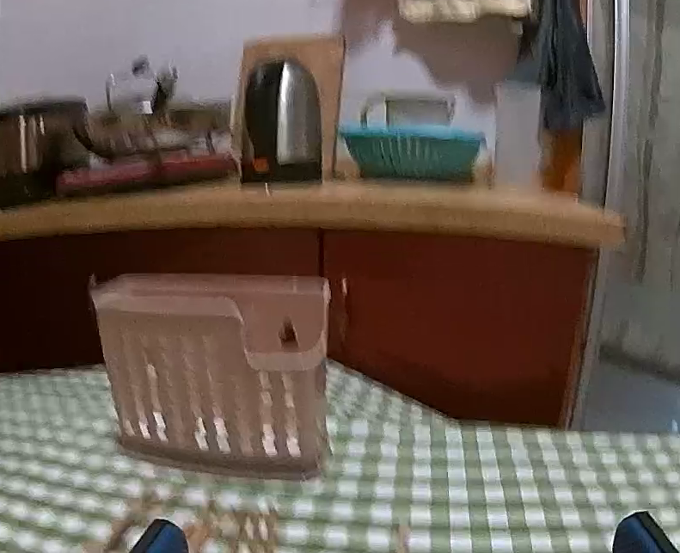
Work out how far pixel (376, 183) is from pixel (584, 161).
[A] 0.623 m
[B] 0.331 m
A
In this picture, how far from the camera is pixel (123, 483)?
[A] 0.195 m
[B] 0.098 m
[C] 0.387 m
C
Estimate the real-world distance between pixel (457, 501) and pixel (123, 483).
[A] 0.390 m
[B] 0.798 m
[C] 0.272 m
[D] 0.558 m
C
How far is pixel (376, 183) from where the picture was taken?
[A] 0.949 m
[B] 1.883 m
A
